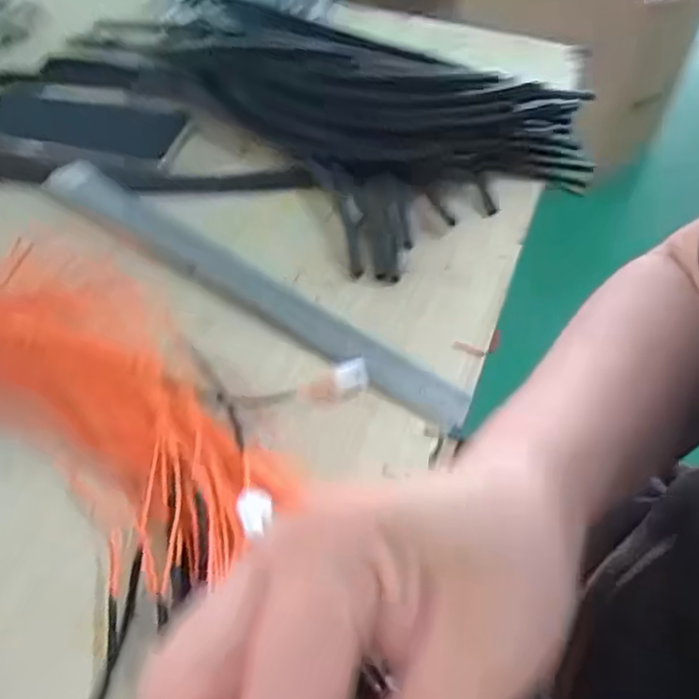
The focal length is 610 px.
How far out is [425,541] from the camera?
0.14 meters

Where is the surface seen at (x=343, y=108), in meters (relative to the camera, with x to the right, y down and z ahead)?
(-0.004, -0.172, 0.433)

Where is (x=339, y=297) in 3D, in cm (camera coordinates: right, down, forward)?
(-0.6, -3.2, 36.9)

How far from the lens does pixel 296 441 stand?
0.30 metres

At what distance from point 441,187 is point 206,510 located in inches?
10.69

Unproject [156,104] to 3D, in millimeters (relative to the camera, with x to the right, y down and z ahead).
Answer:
(-155, -197, 487)

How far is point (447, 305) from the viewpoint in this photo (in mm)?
367

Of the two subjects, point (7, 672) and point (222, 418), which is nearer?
point (7, 672)

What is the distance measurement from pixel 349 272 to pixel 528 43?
0.38 m

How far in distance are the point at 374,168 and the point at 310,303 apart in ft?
0.40

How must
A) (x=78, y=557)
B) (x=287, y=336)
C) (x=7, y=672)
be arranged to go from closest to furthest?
(x=7, y=672) < (x=78, y=557) < (x=287, y=336)

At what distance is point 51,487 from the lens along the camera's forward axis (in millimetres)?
284

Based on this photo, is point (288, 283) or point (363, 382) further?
point (288, 283)

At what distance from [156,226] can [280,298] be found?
0.348 feet

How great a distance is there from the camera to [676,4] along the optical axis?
1.44m

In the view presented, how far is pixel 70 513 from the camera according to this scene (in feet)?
0.91

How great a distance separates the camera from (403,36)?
24.18 inches

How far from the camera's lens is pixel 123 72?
50.5cm

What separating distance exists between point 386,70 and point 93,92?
9.72 inches

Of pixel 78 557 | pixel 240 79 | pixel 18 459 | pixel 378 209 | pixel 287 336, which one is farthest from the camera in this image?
pixel 240 79

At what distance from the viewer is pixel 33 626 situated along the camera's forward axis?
0.812 ft

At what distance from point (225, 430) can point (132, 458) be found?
43 mm

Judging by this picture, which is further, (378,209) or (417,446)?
(378,209)
